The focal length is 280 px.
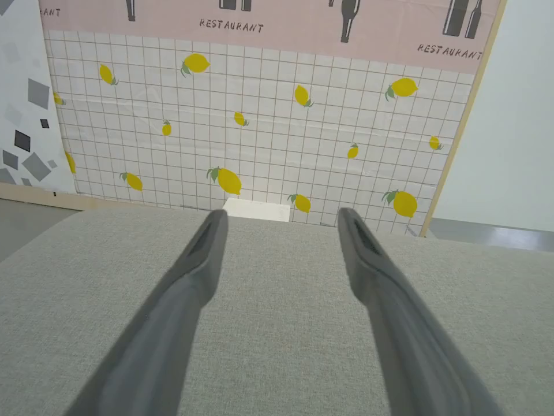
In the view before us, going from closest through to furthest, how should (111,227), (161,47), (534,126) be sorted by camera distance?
(111,227) → (161,47) → (534,126)

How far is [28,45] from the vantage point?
0.789m

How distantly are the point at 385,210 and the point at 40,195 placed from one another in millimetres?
1278

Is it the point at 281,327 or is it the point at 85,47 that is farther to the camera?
the point at 85,47

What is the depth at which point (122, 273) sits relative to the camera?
31.3cm

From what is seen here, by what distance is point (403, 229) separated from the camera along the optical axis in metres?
0.977

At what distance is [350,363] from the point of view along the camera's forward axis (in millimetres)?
237

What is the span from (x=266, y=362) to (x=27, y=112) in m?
1.138

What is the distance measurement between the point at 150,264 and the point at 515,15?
1096 millimetres

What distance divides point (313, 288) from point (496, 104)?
3.153 ft

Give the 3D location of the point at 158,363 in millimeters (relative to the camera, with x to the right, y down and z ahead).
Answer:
(-26, 34, 62)

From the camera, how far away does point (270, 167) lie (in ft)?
3.005

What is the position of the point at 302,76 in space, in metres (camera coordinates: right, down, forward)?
(0.072, -0.370, 0.783)

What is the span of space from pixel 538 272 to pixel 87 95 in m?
1.152

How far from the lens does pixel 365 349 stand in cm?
24.9

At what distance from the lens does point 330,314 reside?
0.923ft

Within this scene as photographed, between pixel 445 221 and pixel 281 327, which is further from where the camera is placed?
pixel 445 221

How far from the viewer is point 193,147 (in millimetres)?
904

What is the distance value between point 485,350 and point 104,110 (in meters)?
1.054

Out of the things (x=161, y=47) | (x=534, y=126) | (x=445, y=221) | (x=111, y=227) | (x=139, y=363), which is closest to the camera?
(x=139, y=363)

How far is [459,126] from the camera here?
80.8cm

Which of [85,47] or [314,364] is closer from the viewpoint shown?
[314,364]

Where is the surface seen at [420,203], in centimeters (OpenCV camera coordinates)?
(47.4, -1.5, 93.5)
